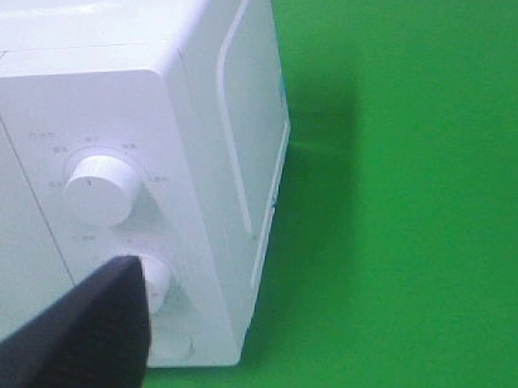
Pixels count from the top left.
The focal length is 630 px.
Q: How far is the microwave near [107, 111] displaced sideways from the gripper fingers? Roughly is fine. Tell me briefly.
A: 11 cm left or so.
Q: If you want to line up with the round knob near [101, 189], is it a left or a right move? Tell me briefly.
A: From what I can see, left.
